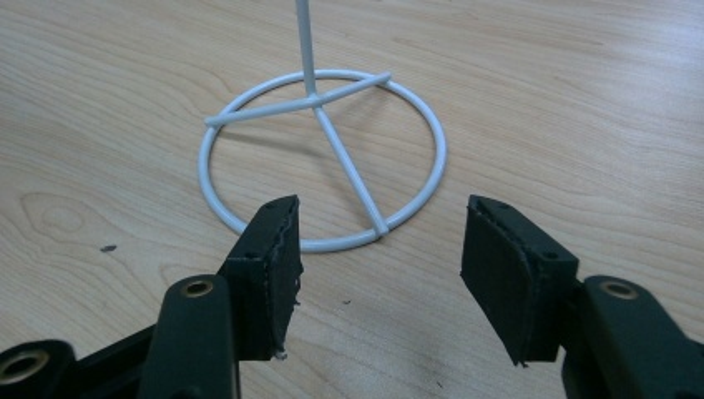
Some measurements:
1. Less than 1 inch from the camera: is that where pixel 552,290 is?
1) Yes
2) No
2) No
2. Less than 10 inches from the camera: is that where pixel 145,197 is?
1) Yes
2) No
1) Yes
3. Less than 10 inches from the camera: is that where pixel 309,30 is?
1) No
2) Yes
2) Yes
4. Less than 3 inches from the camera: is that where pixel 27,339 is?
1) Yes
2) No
2) No
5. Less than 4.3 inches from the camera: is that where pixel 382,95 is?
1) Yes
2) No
2) No
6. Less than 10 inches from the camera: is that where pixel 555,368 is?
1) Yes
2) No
1) Yes
